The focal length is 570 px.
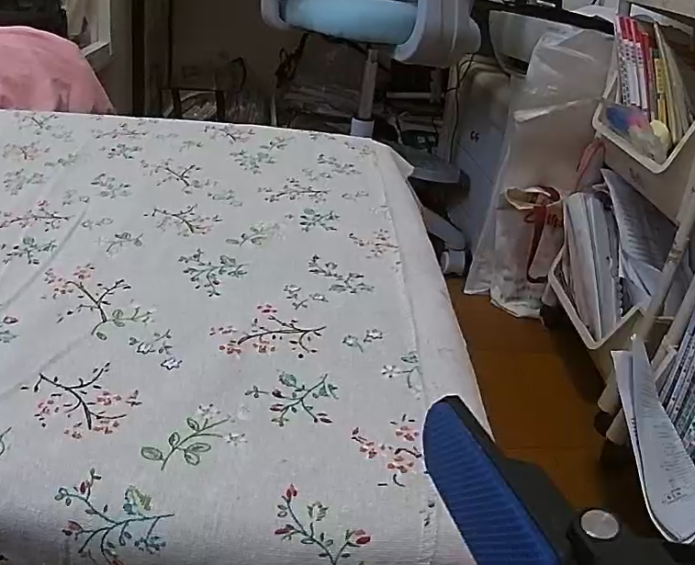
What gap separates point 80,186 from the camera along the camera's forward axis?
438 mm

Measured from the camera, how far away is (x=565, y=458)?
873 mm

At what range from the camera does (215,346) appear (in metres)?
0.294

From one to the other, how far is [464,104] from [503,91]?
220 mm

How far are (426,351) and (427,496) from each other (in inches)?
4.15

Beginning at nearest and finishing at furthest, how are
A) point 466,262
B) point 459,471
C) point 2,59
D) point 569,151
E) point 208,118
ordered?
1. point 459,471
2. point 2,59
3. point 569,151
4. point 466,262
5. point 208,118

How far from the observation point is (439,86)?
168.0cm

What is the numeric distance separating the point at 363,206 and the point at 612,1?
4.093 feet

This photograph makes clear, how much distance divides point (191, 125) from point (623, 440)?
79.5cm

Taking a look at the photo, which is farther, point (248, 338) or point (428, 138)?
point (428, 138)

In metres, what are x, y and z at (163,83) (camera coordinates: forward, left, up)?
(1.645, 0.562, 0.633)

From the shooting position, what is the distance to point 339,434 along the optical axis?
0.254 m

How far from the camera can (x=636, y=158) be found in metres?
0.802

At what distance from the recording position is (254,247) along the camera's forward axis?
0.395 meters

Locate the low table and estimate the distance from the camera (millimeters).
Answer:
[125, 308], 310 millimeters

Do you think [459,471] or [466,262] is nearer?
[459,471]

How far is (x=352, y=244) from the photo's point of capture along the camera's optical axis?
418 mm

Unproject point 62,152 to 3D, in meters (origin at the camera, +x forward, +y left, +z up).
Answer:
(0.494, 0.275, 0.128)
